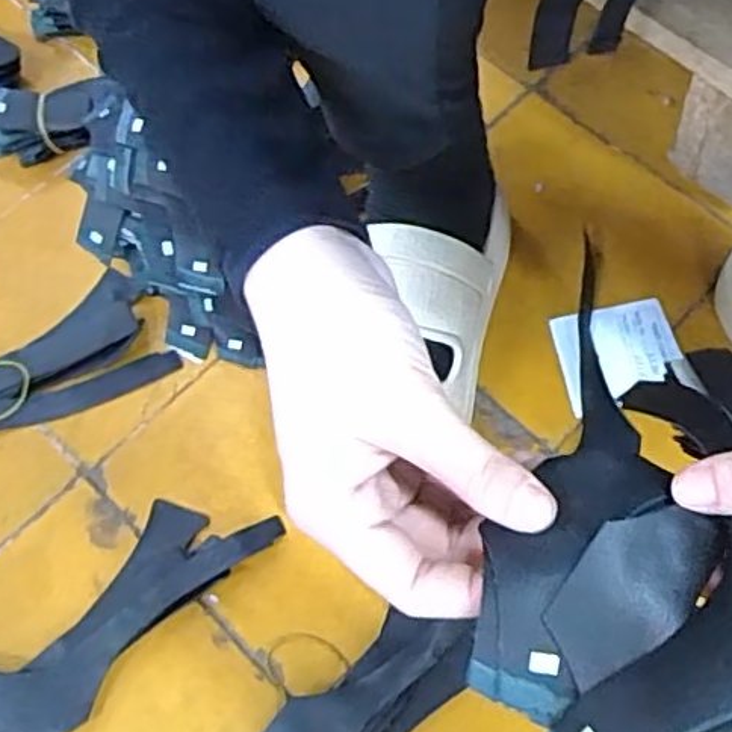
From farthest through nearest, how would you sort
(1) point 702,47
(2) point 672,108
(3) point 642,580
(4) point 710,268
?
(2) point 672,108
(4) point 710,268
(1) point 702,47
(3) point 642,580

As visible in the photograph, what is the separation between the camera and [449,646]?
45.7 cm

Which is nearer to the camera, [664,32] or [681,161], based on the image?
[664,32]

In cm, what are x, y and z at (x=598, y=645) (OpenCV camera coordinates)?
(6.7, 8.1, 23.7)

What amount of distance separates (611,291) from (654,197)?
0.08 m

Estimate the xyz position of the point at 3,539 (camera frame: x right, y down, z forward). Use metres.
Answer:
(-0.210, 0.102, 0.531)

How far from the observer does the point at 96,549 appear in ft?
1.70

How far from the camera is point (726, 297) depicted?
0.51 m

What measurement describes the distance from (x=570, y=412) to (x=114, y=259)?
11.81 inches

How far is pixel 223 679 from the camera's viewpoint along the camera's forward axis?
18.71 inches

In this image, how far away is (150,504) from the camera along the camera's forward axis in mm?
528

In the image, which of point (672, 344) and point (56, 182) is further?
point (56, 182)

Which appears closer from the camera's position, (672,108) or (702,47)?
(702,47)

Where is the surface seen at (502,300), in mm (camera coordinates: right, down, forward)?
(89, -43, 546)

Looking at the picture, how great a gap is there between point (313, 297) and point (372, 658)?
260mm

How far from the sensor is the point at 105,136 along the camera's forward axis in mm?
559

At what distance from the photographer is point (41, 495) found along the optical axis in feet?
1.77

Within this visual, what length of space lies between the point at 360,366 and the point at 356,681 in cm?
25.2

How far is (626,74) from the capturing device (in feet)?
1.99

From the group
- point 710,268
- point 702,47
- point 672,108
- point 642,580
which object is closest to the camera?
point 642,580

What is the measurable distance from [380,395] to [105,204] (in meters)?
0.34

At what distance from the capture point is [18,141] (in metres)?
0.63

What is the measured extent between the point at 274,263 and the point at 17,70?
1.581 feet
